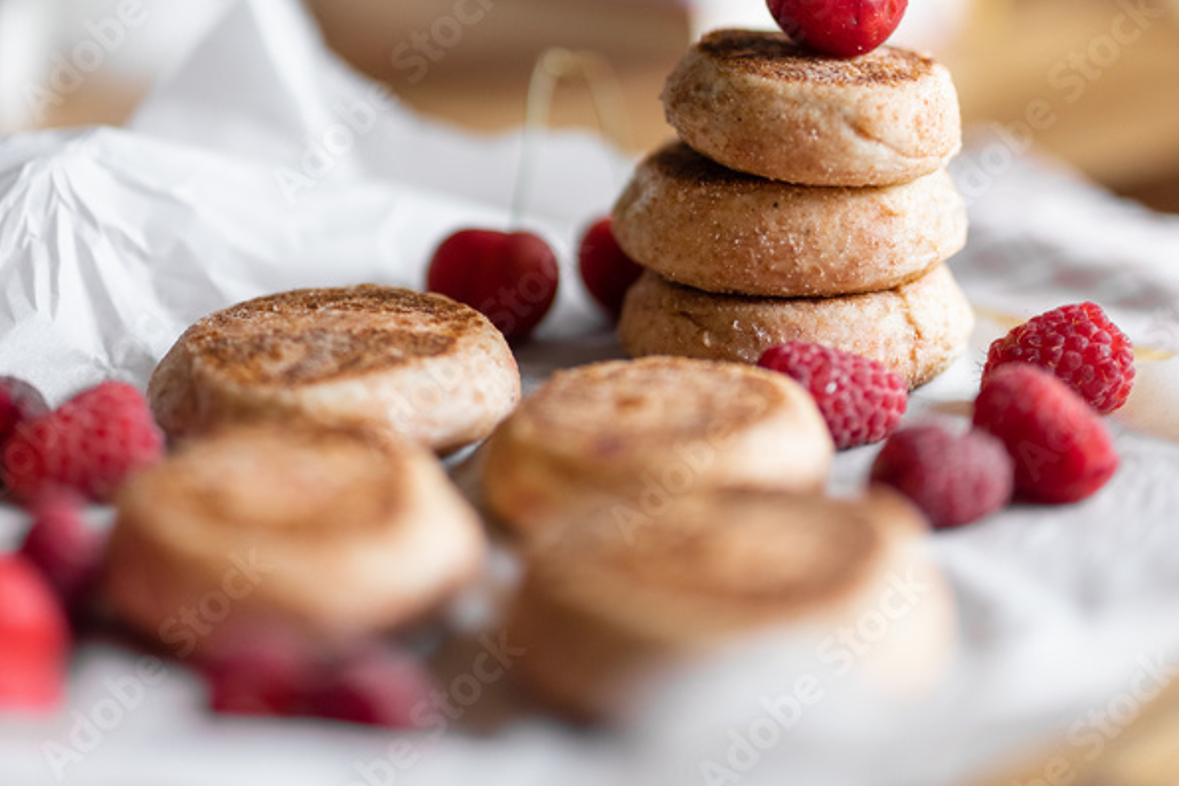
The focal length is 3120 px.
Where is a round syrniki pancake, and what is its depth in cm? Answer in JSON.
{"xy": [721, 589], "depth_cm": 41.9}
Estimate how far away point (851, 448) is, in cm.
49.7
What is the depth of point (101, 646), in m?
0.437
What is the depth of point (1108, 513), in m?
0.468
